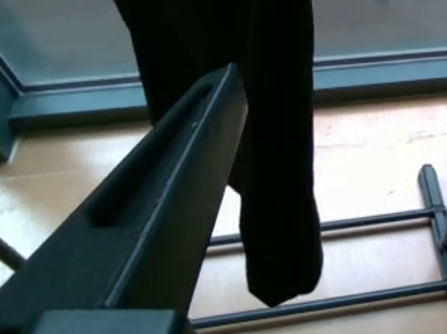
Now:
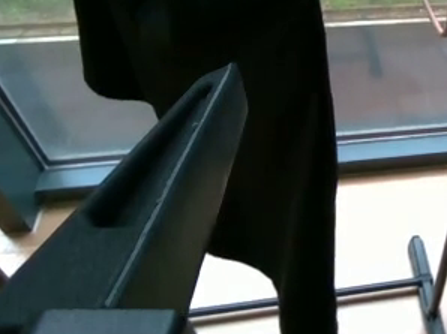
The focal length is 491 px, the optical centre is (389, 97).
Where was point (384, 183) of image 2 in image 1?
[392, 110]
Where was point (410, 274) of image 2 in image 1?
[420, 205]
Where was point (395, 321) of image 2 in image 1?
[404, 254]
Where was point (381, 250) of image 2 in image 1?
[387, 180]
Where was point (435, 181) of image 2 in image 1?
out of view
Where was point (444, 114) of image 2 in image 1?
out of view
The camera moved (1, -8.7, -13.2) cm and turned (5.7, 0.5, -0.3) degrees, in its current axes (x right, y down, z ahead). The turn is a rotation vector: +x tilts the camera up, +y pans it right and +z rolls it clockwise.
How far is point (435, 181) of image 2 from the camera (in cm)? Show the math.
Match in image 1: out of view, so can't triangulate
Estimated depth ≈ 141.3 cm
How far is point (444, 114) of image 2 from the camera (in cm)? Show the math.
Match in image 1: out of view, so can't triangulate
Estimated depth ≈ 143.6 cm
